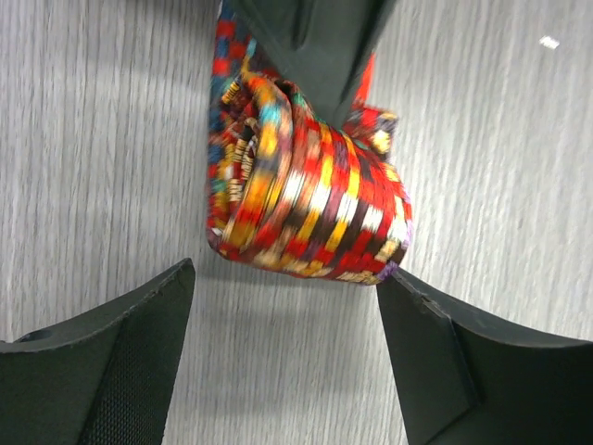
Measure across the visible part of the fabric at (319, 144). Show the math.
True size ≈ 6.7 cm
Edge pixels: (209, 135), (387, 151)
Size in the image = sqrt((387 - 209)^2 + (151 - 135)^2) = 179 px
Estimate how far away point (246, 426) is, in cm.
16.4
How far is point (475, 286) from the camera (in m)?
0.17
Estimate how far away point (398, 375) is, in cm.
12.2
